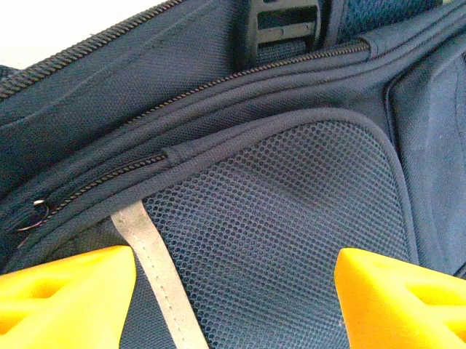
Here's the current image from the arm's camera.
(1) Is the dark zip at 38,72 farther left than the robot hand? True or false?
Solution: True
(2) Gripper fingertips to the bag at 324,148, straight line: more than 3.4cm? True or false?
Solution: True
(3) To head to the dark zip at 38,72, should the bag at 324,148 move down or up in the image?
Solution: Up
